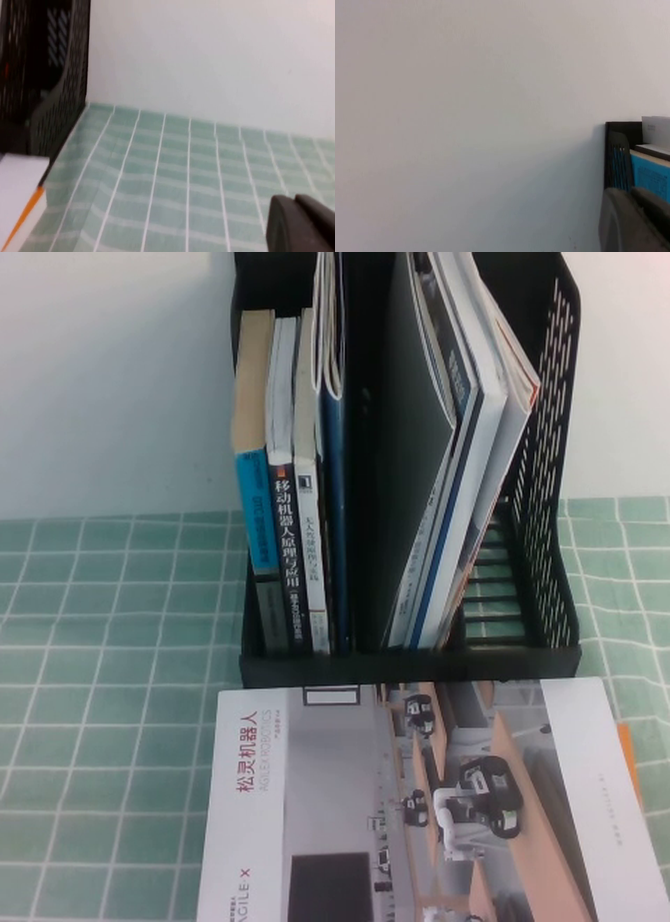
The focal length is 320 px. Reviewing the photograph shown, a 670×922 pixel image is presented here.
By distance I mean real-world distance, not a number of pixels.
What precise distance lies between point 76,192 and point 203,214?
163 mm

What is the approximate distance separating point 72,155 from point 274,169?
0.328 metres

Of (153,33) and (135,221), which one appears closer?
(135,221)

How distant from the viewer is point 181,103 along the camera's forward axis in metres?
0.625

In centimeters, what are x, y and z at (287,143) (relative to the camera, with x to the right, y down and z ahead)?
(23.9, 2.6, 61.8)

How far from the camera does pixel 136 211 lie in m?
0.393

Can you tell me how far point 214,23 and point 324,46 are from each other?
0.202m

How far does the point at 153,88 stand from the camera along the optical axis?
2.004ft

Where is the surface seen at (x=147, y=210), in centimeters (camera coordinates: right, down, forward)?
(-2.1, 10.1, 39.8)

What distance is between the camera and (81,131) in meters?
0.524

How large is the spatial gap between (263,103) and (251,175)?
0.586ft

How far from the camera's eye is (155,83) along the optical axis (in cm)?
60.6

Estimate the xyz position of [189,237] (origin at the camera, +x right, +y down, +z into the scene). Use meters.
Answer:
(0.030, 0.126, 0.374)

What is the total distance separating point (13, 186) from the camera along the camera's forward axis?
0.303 m

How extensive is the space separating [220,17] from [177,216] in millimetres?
342

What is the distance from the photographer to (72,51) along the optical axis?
0.461 meters

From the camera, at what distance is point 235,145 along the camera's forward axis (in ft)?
1.901

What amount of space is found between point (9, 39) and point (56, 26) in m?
0.124

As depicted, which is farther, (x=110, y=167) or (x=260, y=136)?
(x=260, y=136)

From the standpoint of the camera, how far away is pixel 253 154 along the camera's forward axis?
1.846 feet

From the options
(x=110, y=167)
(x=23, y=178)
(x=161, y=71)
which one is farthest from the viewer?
(x=161, y=71)

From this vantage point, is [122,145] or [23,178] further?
[122,145]

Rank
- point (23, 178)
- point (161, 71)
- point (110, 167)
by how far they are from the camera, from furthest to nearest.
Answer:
point (161, 71)
point (110, 167)
point (23, 178)
